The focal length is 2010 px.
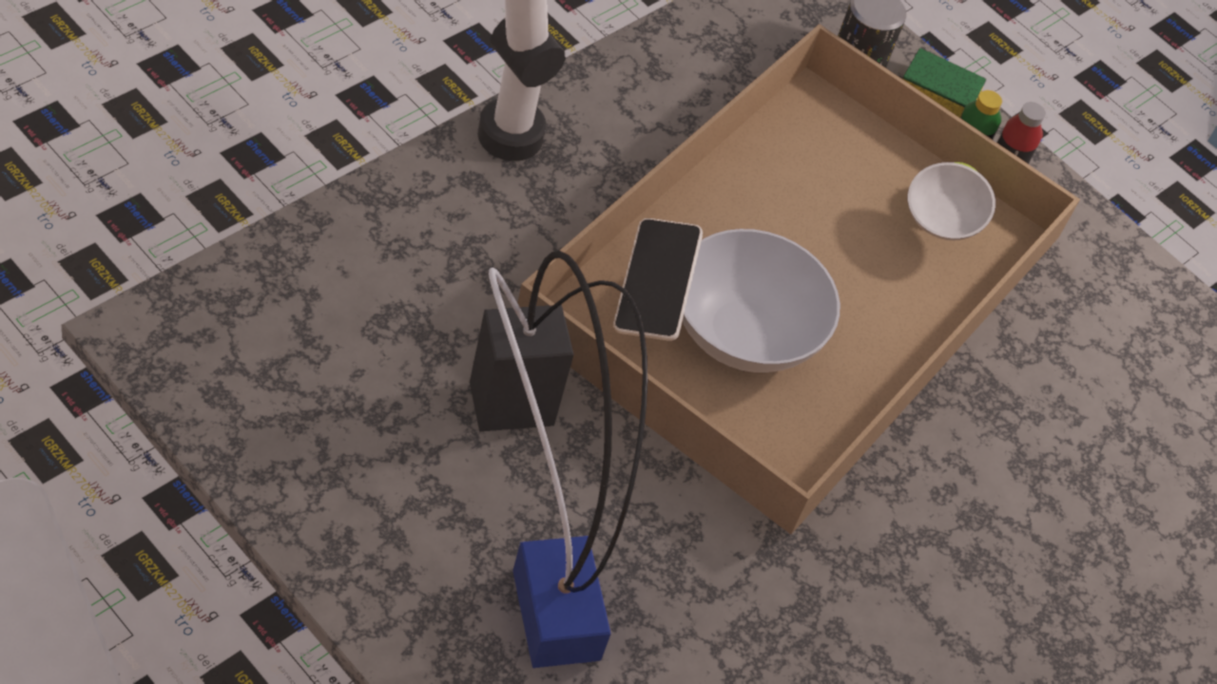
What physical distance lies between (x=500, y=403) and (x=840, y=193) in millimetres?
585

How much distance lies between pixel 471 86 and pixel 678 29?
3.650 feet

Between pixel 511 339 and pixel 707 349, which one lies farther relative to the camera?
pixel 707 349

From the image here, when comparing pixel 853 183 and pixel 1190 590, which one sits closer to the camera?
pixel 1190 590

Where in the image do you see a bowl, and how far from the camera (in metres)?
[951, 201], 2.452 metres

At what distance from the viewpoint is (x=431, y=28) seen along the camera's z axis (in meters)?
3.754

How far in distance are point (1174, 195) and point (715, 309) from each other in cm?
177.7

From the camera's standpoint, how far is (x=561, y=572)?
6.722 feet

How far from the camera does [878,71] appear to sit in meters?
2.549

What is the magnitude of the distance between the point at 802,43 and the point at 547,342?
650 millimetres

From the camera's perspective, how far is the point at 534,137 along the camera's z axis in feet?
7.965

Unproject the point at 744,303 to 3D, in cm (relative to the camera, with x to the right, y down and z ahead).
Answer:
(16.1, -4.5, 236.9)

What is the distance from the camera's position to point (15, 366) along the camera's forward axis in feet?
10.393

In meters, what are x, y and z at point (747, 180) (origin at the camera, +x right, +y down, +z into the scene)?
(0.172, -0.201, 2.490)

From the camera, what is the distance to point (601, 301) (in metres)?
2.339

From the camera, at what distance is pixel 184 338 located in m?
2.212

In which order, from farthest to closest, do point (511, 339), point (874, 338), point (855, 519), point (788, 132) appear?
point (788, 132) > point (874, 338) > point (855, 519) > point (511, 339)

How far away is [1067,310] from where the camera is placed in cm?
246.0
